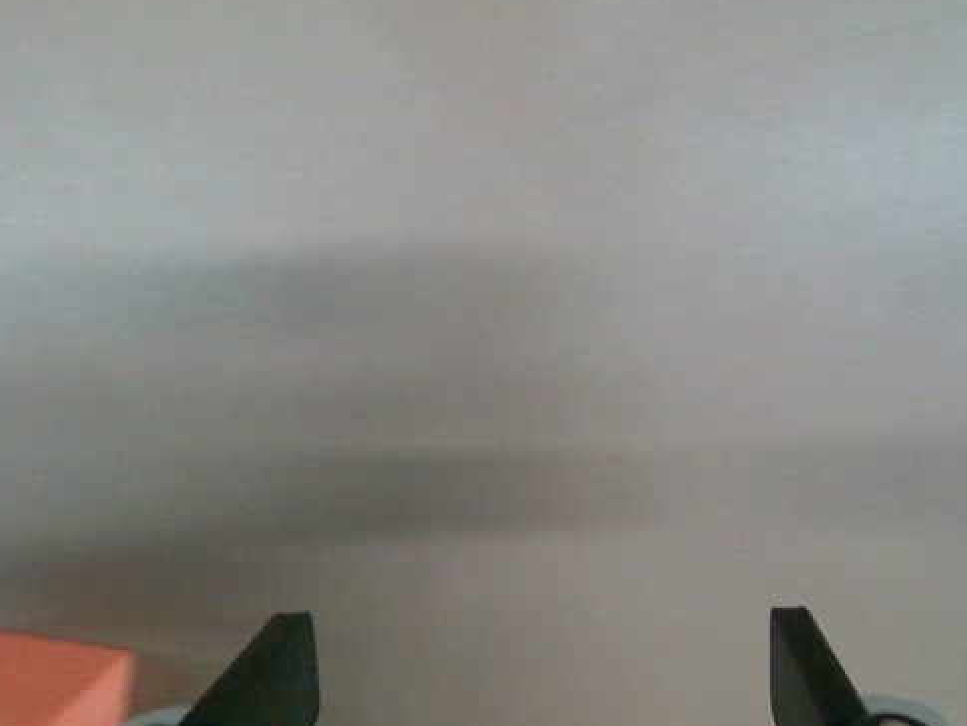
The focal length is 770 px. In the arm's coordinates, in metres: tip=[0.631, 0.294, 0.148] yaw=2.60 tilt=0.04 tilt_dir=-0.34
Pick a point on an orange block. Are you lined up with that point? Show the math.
Orange block: pixel (38, 703)
Spot straight below the gripper: (580, 439)
Error right in the picture ≈ -0.203 m
Error up in the picture ≈ -0.089 m
Picture right, in the arm's axes = (cos(yaw), sin(yaw)) = (cos(2.60), sin(2.60)) = (-0.857, 0.516)
Picture up, in the arm's axes = (-sin(yaw), cos(yaw)) = (-0.516, -0.857)
Move = error right × picture right + error up × picture up = -0.203 × (-0.857, 0.516) + (-0.089) × (-0.516, -0.857) = (0.220, -0.028) m
Goal = tip + move = (0.631, 0.294) + (0.220, -0.028) = (0.851, 0.266) m
Distance to move = √(0.220² + (-0.028)²) = 0.222 m
Lined up (within 0.02 m)? 0.222 ≥ 0.02, so no
